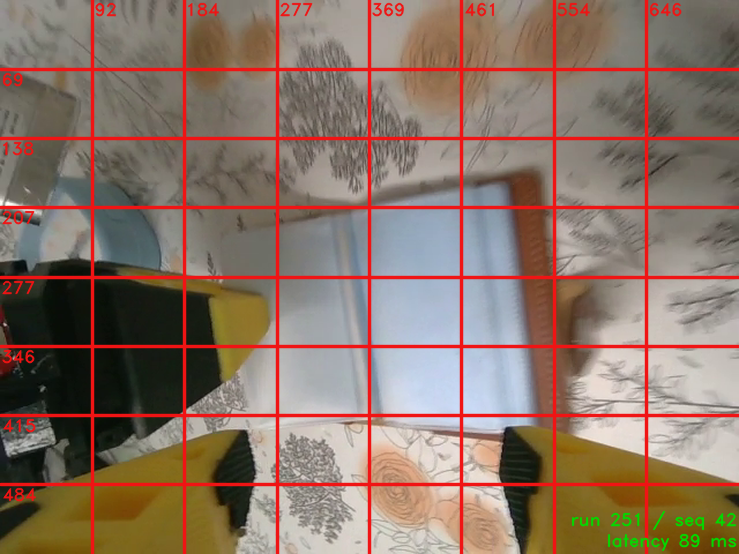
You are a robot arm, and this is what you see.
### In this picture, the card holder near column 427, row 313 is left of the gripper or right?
right

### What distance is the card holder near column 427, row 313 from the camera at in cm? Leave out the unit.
18.5

